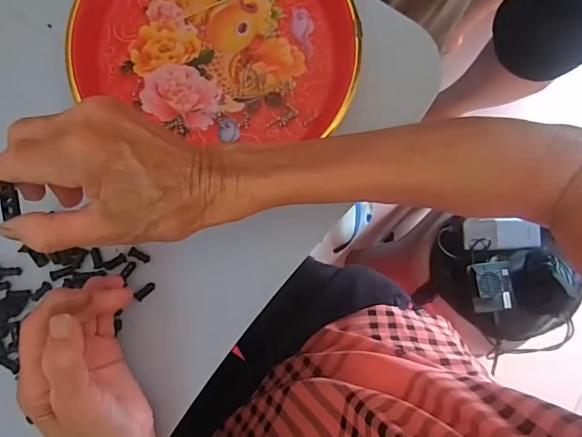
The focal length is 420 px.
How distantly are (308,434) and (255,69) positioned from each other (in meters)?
0.30

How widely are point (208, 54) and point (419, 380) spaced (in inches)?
11.77

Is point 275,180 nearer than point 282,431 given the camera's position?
Yes

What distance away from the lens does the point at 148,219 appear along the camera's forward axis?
21.6cm

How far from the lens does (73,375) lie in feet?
0.75

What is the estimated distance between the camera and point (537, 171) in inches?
9.80

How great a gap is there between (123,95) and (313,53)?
0.518 ft

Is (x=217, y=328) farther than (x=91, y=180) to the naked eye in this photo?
Yes

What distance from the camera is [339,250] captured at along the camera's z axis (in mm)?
1056

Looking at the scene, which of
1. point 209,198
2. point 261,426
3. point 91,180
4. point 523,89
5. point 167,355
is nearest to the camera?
point 91,180

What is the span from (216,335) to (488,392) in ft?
0.63

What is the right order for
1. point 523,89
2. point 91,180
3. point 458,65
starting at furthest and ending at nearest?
point 458,65
point 523,89
point 91,180

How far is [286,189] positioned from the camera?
0.781 ft

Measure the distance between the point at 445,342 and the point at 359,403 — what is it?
0.18 metres

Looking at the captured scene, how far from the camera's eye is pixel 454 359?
409mm

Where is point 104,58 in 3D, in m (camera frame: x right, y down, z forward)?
(-0.153, -0.131, 0.335)

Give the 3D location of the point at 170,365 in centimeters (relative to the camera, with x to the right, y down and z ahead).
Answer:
(-9.3, 11.3, 31.5)

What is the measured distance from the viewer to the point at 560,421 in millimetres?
217

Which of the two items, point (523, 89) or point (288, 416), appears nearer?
point (288, 416)

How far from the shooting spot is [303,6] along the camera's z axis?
0.35 metres

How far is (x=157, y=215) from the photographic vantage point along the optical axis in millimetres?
216

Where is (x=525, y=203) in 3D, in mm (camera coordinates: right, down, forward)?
(133, -8, 253)

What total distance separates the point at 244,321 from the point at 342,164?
0.531 ft
